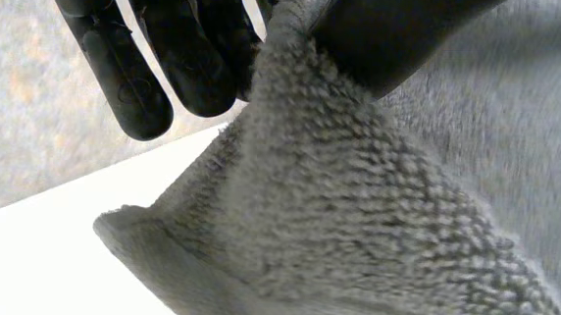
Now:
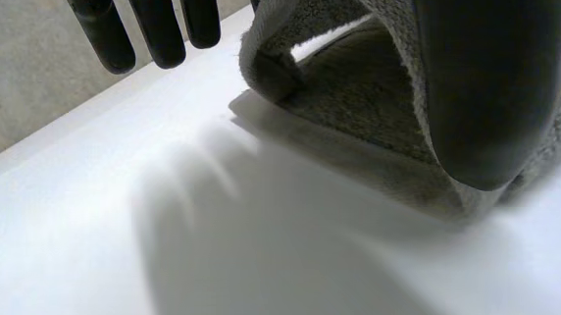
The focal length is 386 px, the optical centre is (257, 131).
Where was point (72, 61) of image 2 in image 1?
[31, 153]
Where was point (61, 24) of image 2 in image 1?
[31, 116]
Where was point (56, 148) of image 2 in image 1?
[1, 263]
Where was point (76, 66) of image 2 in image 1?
[35, 159]
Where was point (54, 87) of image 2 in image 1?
[3, 177]
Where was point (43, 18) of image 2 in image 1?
[14, 107]
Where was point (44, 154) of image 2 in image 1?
out of view
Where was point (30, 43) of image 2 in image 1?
out of view
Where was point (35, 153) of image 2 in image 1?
out of view
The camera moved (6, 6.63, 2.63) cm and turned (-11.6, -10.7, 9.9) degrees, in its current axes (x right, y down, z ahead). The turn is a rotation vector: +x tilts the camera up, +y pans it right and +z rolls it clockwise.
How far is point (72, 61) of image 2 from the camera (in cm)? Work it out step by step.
Same point in image 1: (31, 153)
Lens distortion: small
With the camera's turn undone = (31, 153) rotated by (11.6, 10.7, -9.9) degrees = (119, 106)
Shift in x = 119 − 72 = 47 px
Pixels from centre = 119 − 257 = -138 px
Depth = (focal length × move right − pixels from centre × move ahead) / shift = (386 × 6 − (-138) × 2.63) / 47 = (2316 − (-362.94)) / 47 = 2678.94 / 47 = 57.0 cm
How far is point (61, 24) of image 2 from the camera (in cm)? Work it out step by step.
Same point in image 1: (31, 116)
Lens distortion: small
With the camera's turn undone = (31, 116) rotated by (11.6, 10.7, -9.9) degrees = (110, 72)
Shift in x = 110 − 61 = 49 px
Pixels from centre = 110 − 257 = -147 px
Depth = (focal length × move right − pixels from centre × move ahead) / shift = (386 × 6 − (-147) × 2.63) / 49 = (2316 − (-386.61)) / 49 = 2702.61 / 49 = 55.2 cm
